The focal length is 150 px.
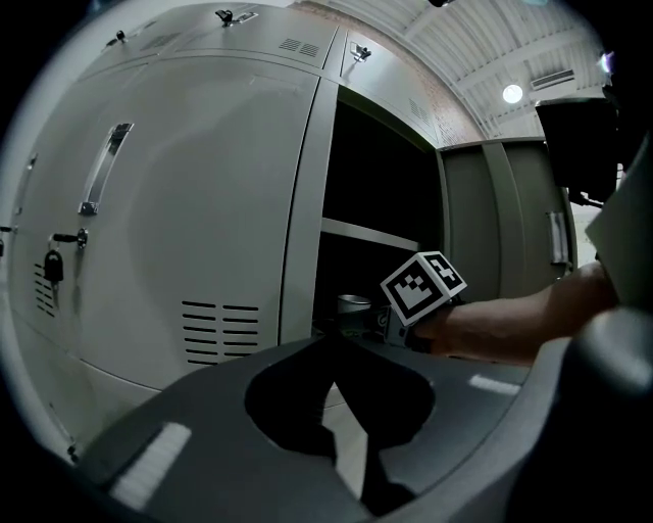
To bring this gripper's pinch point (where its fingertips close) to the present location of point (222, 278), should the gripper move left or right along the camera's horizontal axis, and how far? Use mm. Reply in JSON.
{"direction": "left", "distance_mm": 90}

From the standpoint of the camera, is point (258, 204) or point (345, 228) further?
point (345, 228)

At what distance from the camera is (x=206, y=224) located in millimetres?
101

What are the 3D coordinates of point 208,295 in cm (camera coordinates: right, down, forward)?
(-9.3, 2.8, 10.0)

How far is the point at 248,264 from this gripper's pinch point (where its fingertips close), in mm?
87

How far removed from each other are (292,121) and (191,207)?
13.4 centimetres

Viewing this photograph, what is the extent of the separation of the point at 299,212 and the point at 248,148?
0.08m

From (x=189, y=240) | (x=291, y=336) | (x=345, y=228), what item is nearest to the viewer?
(x=189, y=240)

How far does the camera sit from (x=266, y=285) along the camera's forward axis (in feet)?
0.39

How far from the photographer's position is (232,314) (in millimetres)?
107

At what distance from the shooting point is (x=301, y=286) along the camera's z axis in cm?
13.2

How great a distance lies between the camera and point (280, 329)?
0.12 metres

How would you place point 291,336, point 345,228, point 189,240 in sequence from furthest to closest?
point 345,228, point 291,336, point 189,240

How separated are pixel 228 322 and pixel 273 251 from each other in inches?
2.71

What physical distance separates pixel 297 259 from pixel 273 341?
0.07 m

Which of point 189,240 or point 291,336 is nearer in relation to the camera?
point 189,240

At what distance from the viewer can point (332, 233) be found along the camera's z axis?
0.691 ft

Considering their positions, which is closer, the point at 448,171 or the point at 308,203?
the point at 308,203

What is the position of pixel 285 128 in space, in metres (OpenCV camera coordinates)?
(-0.045, -0.136, 0.127)

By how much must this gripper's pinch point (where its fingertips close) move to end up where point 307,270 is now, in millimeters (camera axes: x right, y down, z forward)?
(-26, -44, 25)

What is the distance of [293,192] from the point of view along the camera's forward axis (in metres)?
0.13

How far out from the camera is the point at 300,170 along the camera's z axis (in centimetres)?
13.5

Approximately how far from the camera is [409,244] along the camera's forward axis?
10.94 inches

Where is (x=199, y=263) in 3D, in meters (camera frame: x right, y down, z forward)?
(-0.099, 0.003, 0.098)

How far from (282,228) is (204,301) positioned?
0.285ft
